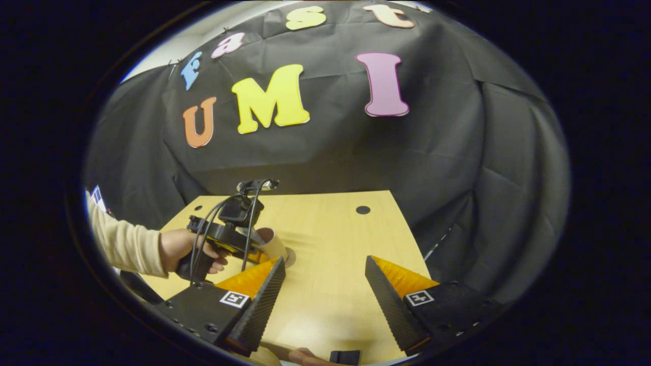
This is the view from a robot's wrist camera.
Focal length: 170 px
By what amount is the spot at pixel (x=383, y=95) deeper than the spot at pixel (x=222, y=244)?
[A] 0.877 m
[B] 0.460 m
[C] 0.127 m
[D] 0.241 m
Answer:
D
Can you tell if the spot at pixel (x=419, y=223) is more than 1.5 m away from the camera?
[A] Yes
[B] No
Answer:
B
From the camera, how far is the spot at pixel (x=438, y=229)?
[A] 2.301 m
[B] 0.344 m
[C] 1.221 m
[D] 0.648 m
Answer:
D
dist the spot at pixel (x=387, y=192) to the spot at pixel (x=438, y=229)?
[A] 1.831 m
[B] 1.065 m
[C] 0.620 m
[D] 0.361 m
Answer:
D
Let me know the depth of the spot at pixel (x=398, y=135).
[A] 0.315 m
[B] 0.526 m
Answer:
B
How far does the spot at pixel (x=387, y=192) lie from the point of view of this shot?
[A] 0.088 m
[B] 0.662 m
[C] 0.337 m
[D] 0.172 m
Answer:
B
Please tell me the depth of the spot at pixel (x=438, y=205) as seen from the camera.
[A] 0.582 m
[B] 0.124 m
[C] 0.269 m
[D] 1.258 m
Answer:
A
